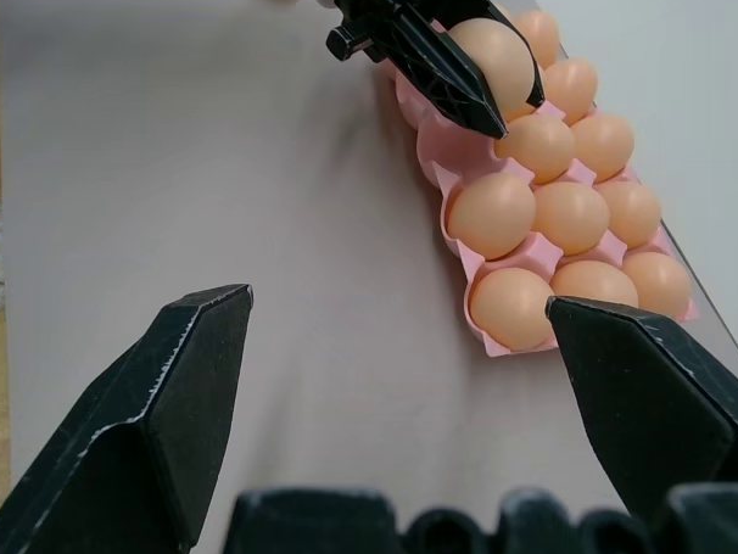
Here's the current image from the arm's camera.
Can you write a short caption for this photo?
A black robotic gripper handles an egg above a pink carton while another gripper waits nearby.

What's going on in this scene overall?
A pink carton of light brown eggs sits on a pale grey surface, and a black gripper at the top is holding one of the eggs. In the foreground, the dark jaws of the gripper nearest the camera are spread apart with nothing between them.

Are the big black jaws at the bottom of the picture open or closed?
Wide open

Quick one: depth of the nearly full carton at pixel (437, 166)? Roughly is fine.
245 millimetres

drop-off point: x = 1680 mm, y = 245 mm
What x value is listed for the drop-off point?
1680 mm

